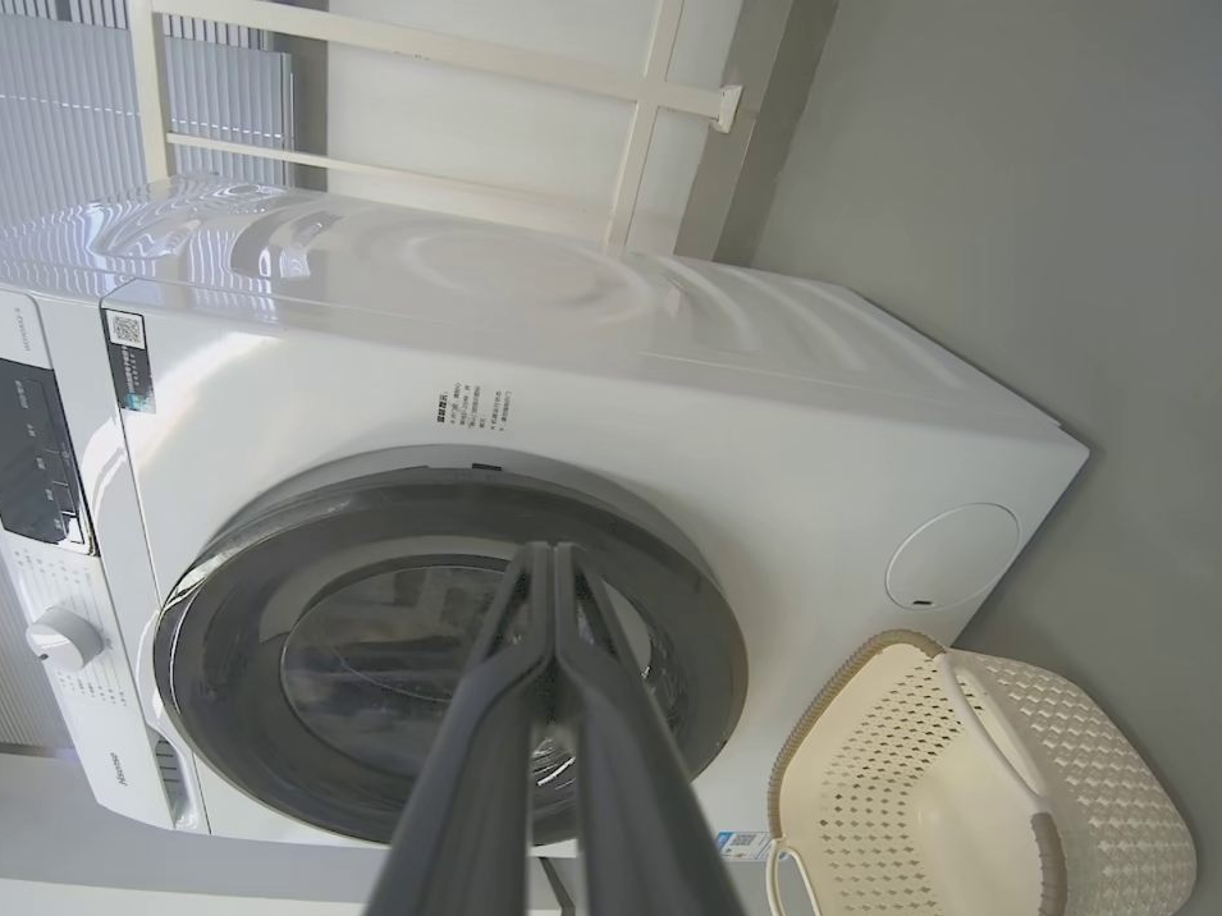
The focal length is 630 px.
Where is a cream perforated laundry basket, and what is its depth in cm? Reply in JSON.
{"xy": [970, 807], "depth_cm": 52.5}
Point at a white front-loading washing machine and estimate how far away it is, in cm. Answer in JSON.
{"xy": [305, 392], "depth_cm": 37.9}
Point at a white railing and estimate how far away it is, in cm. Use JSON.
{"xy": [645, 87], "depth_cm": 94.5}
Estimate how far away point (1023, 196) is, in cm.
53.2
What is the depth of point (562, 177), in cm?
102.1
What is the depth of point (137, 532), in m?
0.434
